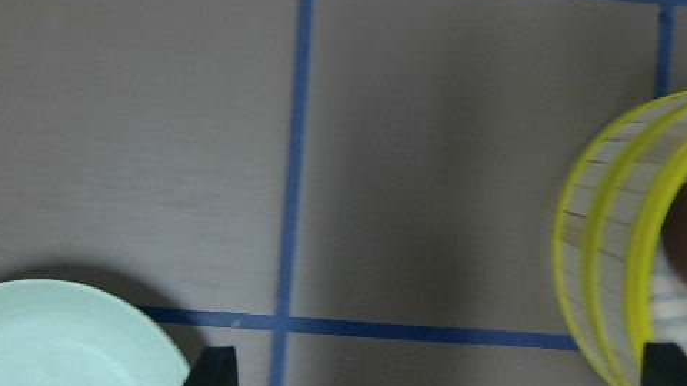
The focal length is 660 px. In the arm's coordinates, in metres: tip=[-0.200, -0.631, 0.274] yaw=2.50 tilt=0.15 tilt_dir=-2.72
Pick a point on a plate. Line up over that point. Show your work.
Plate: pixel (44, 370)
Spot straight below the gripper: (371, 221)
Gap right in the picture ≈ -0.209 m
Gap up in the picture ≈ -0.090 m
Picture right, in the arm's axes = (cos(yaw), sin(yaw)) = (cos(2.50), sin(2.50)) = (-0.801, 0.598)
Picture up, in the arm's axes = (-sin(yaw), cos(yaw)) = (-0.598, -0.801)
Move = gap right · picture right + gap up · picture up = -0.209 · (-0.801, 0.598) + (-0.090) · (-0.598, -0.801) = (0.221, -0.053) m
Target = tip + move = (-0.200, -0.631) + (0.221, -0.053) = (0.021, -0.684) m
Distance to move = √(0.221² + (-0.053)²) = 0.227 m
Lined up before moving (within 0.02 m)? 0.227 ≥ 0.02, so no
